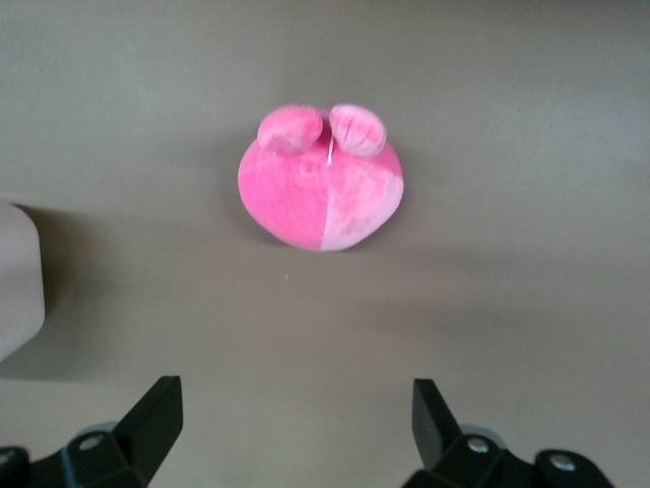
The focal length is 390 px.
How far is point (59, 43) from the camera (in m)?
0.475
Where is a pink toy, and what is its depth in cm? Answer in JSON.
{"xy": [321, 183], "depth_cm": 37.8}
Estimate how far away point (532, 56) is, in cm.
48.7
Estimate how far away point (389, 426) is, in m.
0.598
